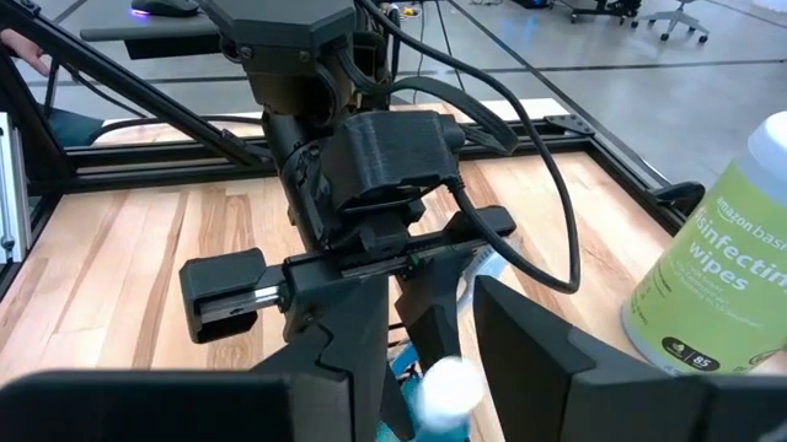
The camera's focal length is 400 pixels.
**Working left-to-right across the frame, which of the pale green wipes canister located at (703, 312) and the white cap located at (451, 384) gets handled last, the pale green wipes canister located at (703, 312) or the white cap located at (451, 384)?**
the pale green wipes canister

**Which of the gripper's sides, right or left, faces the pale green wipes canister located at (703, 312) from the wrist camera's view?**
right

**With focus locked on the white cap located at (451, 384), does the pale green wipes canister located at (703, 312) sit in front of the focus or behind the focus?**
behind the focus

